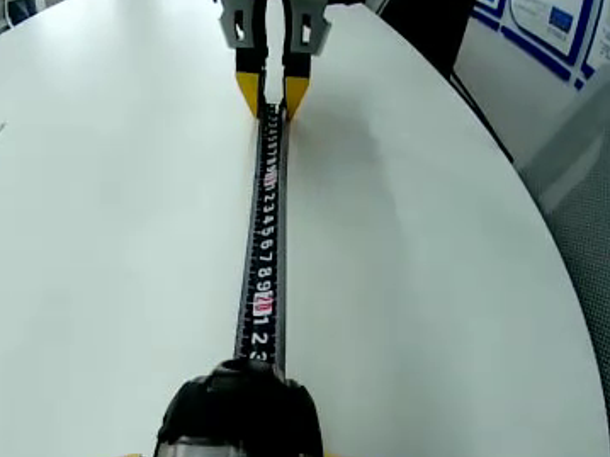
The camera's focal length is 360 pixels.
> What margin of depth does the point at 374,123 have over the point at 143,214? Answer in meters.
0.126m.
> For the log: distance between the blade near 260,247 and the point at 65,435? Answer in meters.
0.148m.
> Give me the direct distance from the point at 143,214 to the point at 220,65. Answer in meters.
0.279m.
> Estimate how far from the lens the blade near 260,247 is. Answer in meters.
0.208m.
